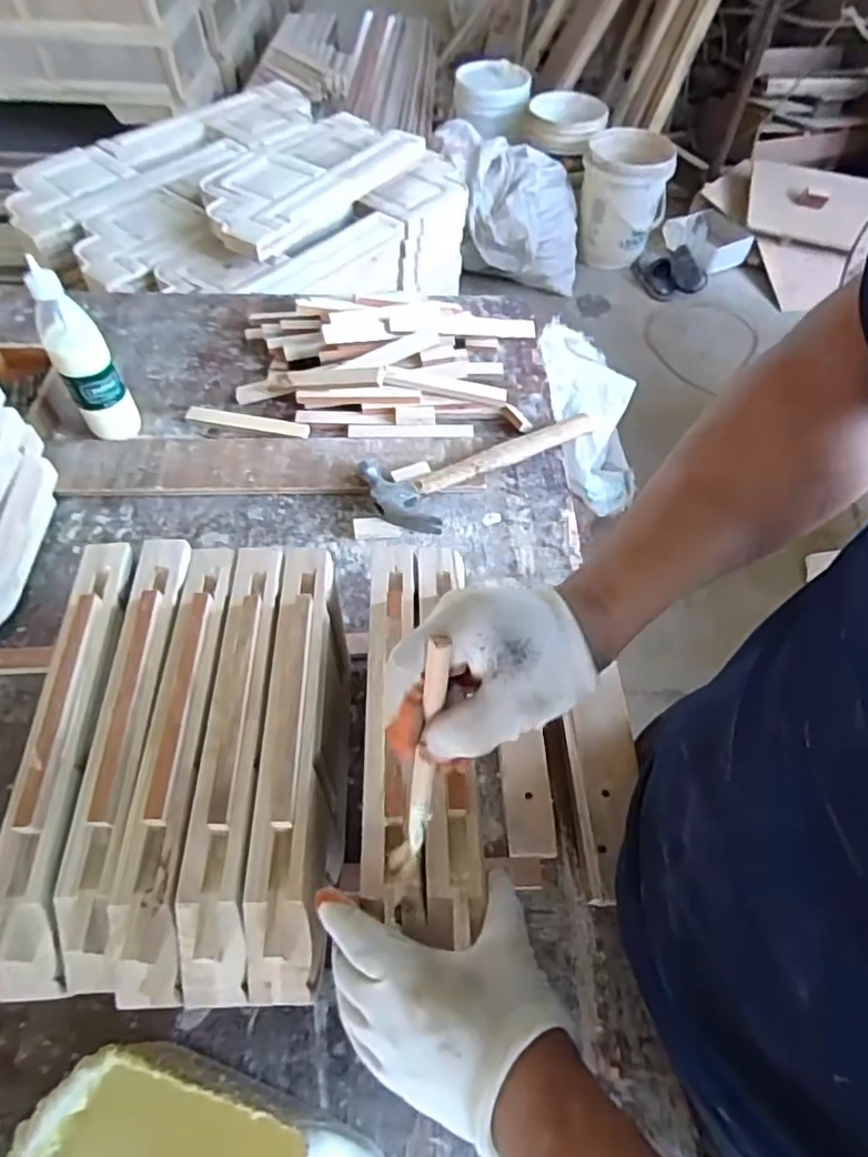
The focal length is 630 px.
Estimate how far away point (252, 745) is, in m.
0.436
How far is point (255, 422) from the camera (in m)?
0.878
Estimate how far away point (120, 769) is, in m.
0.442
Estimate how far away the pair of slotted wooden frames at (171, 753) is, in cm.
45.3
